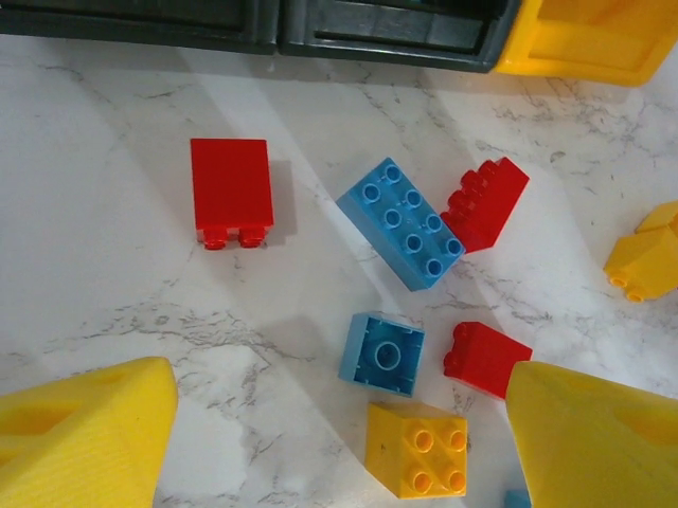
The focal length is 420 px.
Of the two objects the flat-lying red brick seen at (231, 191) and the long blue brick seen at (403, 222), which is at the greater distance from the gripper's fingertips? Answer: the long blue brick
Answer right or left: which side of the small blue brick seen at (381, 355) is the gripper on in the image? Answer: left
